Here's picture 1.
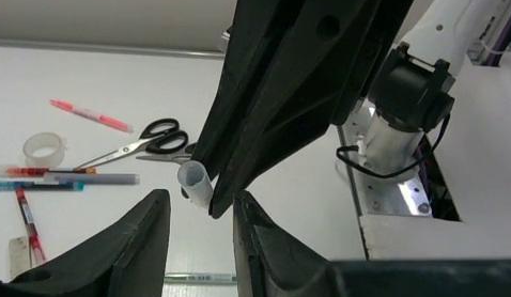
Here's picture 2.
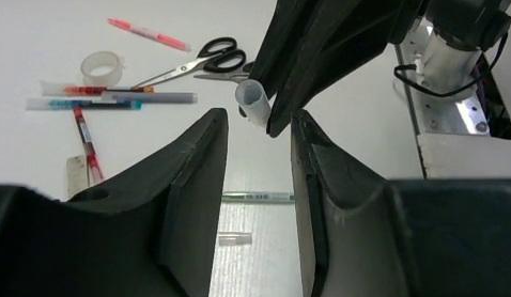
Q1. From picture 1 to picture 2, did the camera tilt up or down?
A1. down

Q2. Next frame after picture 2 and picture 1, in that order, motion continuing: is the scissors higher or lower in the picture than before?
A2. lower

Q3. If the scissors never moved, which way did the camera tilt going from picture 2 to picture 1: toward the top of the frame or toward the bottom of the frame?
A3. toward the top of the frame

